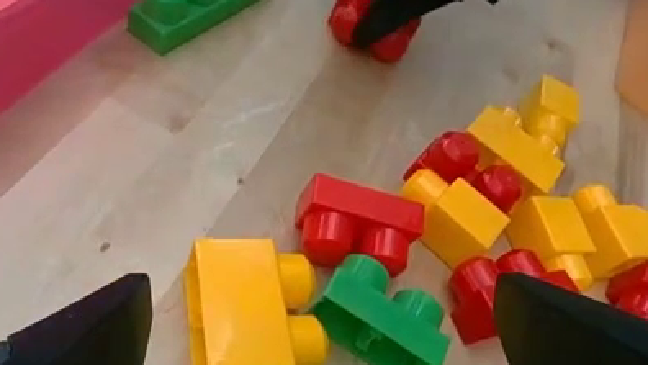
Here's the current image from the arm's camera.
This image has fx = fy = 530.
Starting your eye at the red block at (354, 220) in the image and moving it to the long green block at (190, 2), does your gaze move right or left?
Left.
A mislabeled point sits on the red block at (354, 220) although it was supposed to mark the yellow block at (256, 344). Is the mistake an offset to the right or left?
Right.
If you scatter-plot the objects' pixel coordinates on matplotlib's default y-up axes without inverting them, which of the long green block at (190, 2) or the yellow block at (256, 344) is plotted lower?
The long green block.
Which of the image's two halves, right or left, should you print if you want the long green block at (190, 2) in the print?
Left.
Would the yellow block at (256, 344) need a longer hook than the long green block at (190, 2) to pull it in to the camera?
No.
